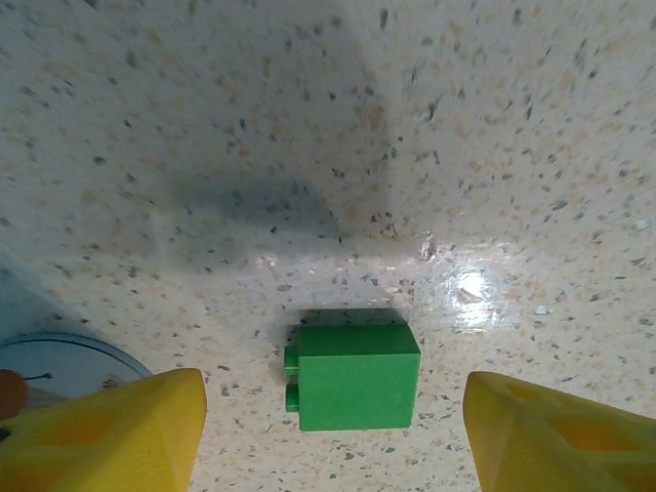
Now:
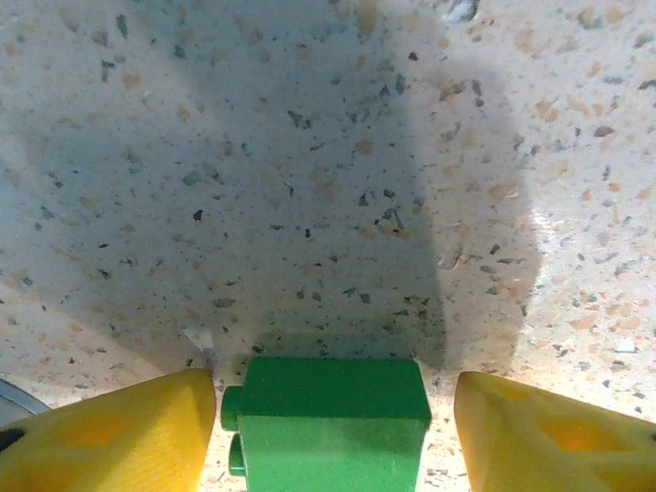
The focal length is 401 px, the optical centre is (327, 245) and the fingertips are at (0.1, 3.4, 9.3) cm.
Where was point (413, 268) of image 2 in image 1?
[404, 260]
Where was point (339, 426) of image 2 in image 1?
[363, 362]
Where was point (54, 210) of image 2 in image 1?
[184, 229]
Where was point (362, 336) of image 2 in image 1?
[373, 309]
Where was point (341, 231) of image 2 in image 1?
[360, 238]
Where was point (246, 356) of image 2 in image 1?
[295, 326]
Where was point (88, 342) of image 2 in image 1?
[189, 320]
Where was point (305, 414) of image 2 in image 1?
[342, 354]
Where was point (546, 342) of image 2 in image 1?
[491, 309]
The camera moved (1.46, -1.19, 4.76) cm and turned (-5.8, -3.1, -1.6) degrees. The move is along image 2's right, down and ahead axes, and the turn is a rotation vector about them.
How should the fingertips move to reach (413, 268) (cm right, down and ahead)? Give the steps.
Match in image 1: (404, 260)
Lens distortion: small
With the camera's turn undone = (404, 260) rotated by (5.8, 3.1, 1.6) degrees = (427, 222)
Disparity in y = 222 - 268 = -46 px
Pixels from centre = 222 - 245 = -23 px
Depth = (focal length · move down - pixels from centre · move ahead) / disparity = (401 · (-1.19) - (-23) · 4.76) / (-46) = (-477.19 - (-109.48)) / (-46) = -367.71 / (-46) = 8.0 cm
Right of the camera = (x - centre x) · depth / focal length = (413 - 327) · 8.0 / 401 = 1.7 cm
Down from the camera = (y - centre y) · depth / focal length = (268 - 245) · 8.0 / 401 = 0.5 cm
From the fingertips = (right, down, depth) - fingertips = (1.7, 0.5, 8.0) - (0.1, 3.4, 9.3) = (1.6, -2.9, -1.3) cm
Would the fingertips close on that exact spot? no
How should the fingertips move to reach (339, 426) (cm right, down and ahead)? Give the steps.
Match in image 1: (363, 362)
Lens distortion: small
With the camera's turn undone = (363, 362) rotated by (5.8, 3.1, 1.6) degrees = (381, 321)
Disparity in y = 321 - 426 = -105 px
Pixels from centre = 321 - 245 = 76 px
Depth = (focal length · move down - pixels from centre · move ahead) / disparity = (401 · (-1.19) - 76 · 4.76) / (-105) = (-477.19 - 361.76) / (-105) = -838.95 / (-105) = 8.0 cm
Right of the camera = (x - centre x) · depth / focal length = (339 - 327) · 8.0 / 401 = 0.2 cm
Down from the camera = (y - centre y) · depth / focal length = (426 - 245) · 8.0 / 401 = 3.6 cm
From the fingertips = (right, down, depth) - fingertips = (0.2, 3.6, 8.0) - (0.1, 3.4, 9.3) = (0.1, 0.2, -1.3) cm
Would the fingertips close on that exact spot? yes
